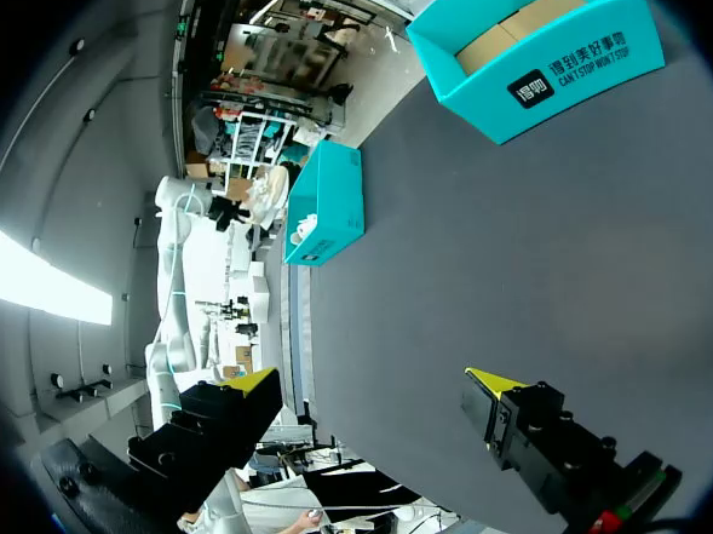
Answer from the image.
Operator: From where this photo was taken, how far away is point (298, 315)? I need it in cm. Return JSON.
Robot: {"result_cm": 143.7}
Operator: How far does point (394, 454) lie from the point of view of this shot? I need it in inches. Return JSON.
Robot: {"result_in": 19.1}
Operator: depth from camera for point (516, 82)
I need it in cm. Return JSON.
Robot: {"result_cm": 20.3}
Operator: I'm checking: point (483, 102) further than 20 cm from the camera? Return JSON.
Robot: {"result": true}
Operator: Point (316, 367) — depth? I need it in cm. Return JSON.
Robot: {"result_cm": 96.6}
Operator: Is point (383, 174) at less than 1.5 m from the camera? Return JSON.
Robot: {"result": true}
